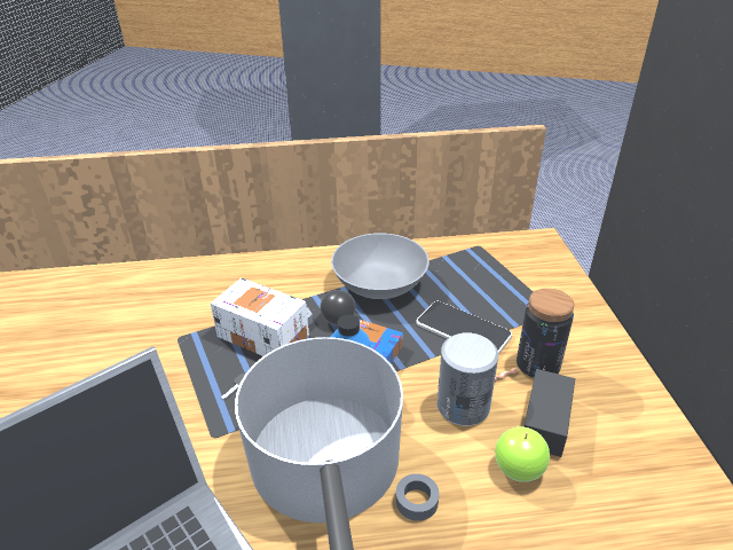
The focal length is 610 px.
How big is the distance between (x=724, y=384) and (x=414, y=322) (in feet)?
1.559

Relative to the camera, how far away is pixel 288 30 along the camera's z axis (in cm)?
208.4

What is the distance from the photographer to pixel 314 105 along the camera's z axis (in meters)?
2.253

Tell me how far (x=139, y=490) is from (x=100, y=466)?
60mm

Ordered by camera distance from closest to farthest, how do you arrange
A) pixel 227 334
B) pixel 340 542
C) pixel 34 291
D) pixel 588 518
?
pixel 340 542
pixel 588 518
pixel 227 334
pixel 34 291

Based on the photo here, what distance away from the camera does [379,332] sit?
94.1 centimetres

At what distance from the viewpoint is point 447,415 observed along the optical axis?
2.723ft

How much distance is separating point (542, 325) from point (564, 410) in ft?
0.379

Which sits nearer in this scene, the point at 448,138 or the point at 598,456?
the point at 598,456

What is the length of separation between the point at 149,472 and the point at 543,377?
0.522 m

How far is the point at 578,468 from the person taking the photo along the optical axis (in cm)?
77.5

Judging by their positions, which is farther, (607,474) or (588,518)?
(607,474)

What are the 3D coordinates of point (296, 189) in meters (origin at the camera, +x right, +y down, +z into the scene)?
(-0.147, -0.178, 1.268)

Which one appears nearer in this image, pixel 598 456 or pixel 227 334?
pixel 598 456

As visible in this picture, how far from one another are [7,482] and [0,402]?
323 mm

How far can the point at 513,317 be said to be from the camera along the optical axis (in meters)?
1.008

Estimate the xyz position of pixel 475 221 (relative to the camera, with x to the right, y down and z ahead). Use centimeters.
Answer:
(24.6, -12.0, 137.1)

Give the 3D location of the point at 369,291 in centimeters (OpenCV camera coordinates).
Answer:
(0.5, 2.7, 99.4)

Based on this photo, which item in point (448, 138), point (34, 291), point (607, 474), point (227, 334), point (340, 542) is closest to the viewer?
point (340, 542)

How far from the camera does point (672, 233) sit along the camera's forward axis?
1011mm

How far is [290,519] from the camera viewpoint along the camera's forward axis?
72.3 centimetres

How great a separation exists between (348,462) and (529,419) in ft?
0.863

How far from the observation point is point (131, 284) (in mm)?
1096
